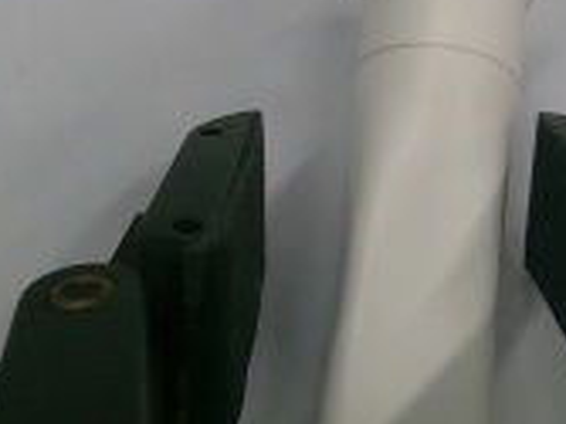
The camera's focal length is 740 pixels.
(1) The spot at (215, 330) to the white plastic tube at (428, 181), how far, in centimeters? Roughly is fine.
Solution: Around 3cm.
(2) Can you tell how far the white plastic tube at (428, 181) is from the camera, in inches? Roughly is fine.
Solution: Roughly 3in.
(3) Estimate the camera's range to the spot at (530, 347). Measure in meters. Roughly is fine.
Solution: It's roughly 0.11m from the lens.
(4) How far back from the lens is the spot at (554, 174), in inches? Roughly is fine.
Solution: 4in or so.
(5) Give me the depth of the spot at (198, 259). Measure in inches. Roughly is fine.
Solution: It's 3in away.
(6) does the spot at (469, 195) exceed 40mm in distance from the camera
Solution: yes
